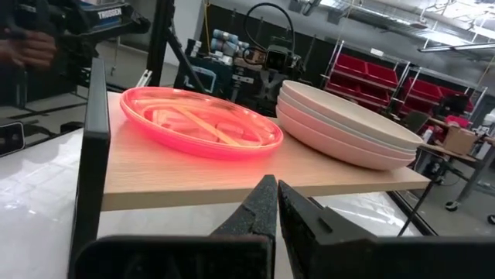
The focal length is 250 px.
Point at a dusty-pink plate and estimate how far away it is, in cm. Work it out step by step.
Pixel: (360, 157)
Edges: (280, 122), (397, 168)
Size in pixels = sqrt((397 - 280)**2 + (168 - 122)**2) = 126 px
Actual size ~ 14.5 cm
Distance from the camera = focal length * actual size / size in pixels = 250 * 14.5 / 126 = 28.8 cm
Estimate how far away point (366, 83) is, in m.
3.694
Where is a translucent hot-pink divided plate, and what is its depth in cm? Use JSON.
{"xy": [195, 122], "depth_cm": 25.3}
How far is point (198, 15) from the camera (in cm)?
394.9
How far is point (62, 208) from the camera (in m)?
0.293
